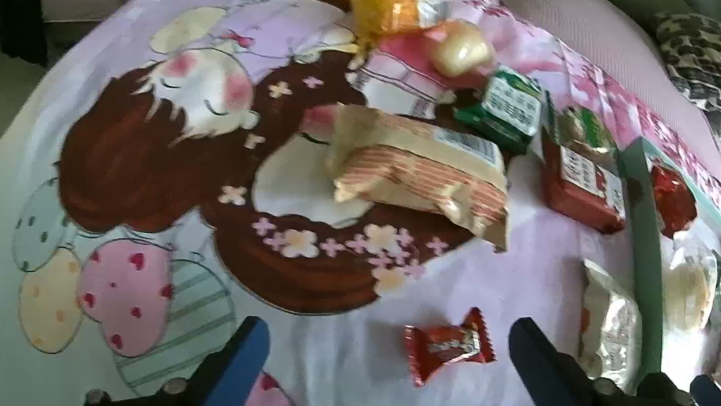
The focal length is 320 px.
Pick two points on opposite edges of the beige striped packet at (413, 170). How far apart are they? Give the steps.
True size ≈ 8.9 cm
Edge pixels: (330, 146), (508, 199)
Size in pixels = √((508 - 330)² + (199 - 146)²) = 186 px
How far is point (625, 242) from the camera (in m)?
0.198
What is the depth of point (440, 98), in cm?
20.4
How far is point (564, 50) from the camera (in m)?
0.297
